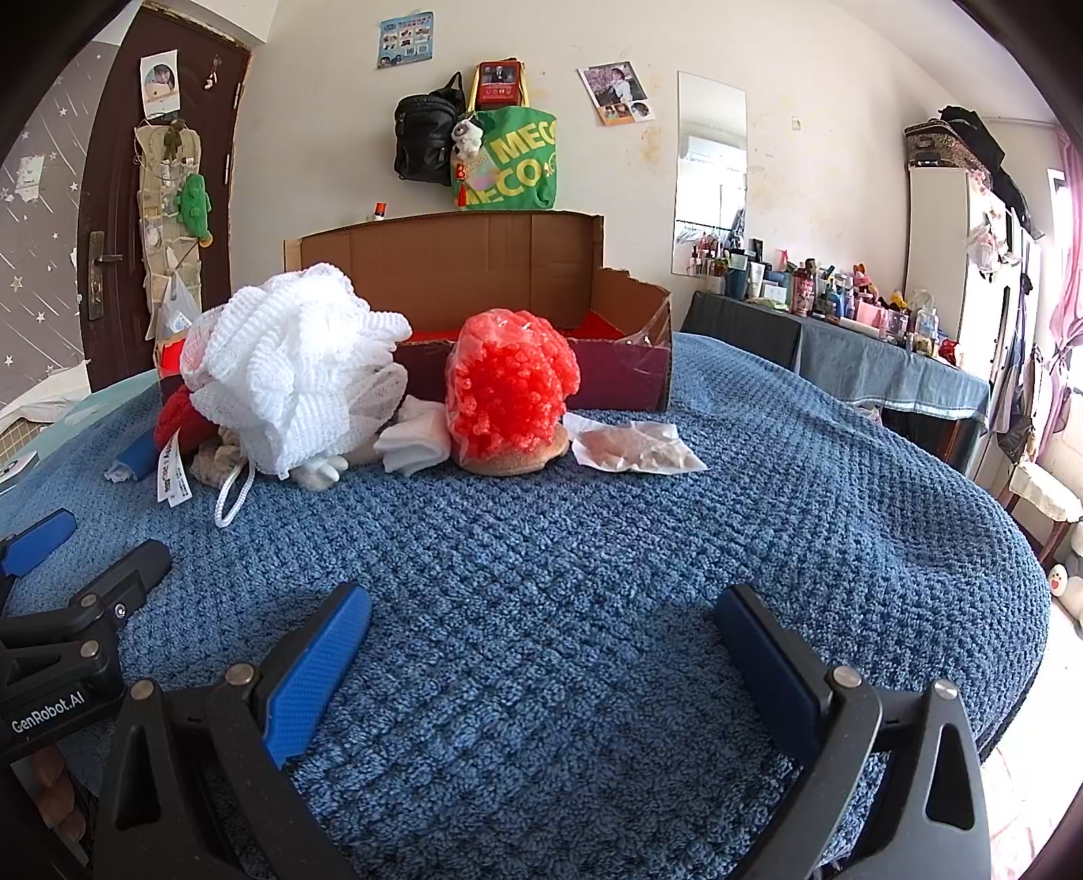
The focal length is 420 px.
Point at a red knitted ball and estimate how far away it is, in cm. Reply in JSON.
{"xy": [513, 371], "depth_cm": 14.4}
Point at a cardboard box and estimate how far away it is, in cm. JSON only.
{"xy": [438, 270], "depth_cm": 41.7}
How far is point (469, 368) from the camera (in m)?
0.144
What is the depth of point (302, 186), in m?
1.076
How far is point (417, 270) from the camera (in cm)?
41.5
